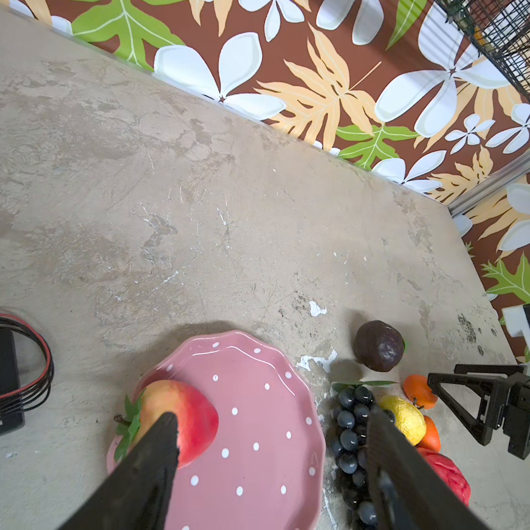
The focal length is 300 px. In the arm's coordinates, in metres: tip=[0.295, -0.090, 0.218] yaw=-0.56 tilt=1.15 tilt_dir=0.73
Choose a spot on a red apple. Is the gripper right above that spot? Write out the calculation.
Red apple: at (167, 396)
Spot straight below the gripper: (143, 460)
Error right in the image ≈ -0.002 m
Error up in the image ≈ 0.034 m
Image right, in the arm's axes = (cos(yaw), sin(yaw)) = (cos(-0.56), sin(-0.56)) = (0.847, -0.531)
Image up, in the arm's axes = (-sin(yaw), cos(yaw)) = (0.531, 0.847)
Move = error right × image right + error up × image up = -0.002 × (0.847, -0.531) + 0.034 × (0.531, 0.847) = (0.016, 0.030) m
New position = tip + move = (0.295, -0.090) + (0.016, 0.030) = (0.311, -0.060) m
Distance to move = √(0.016² + 0.030²) = 0.034 m
Lined up (within 0.02 m)? 0.034 ≥ 0.02, so no
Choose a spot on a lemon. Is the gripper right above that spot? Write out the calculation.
Lemon: at (409, 416)
Spot straight below the gripper: (143, 460)
Error right in the image ≈ 0.276 m
Error up in the image ≈ 0.042 m
Image right, in the arm's axes = (cos(yaw), sin(yaw)) = (cos(-0.56), sin(-0.56)) = (0.847, -0.531)
Image up, in the arm's axes = (-sin(yaw), cos(yaw)) = (0.531, 0.847)
Move = error right × image right + error up × image up = 0.276 × (0.847, -0.531) + 0.042 × (0.531, 0.847) = (0.256, -0.111) m
New position = tip + move = (0.295, -0.090) + (0.256, -0.111) = (0.551, -0.201) m
Distance to move = √(0.256² + (-0.111)²) = 0.279 m
Lined up (within 0.02 m)? 0.279 ≥ 0.02, so no
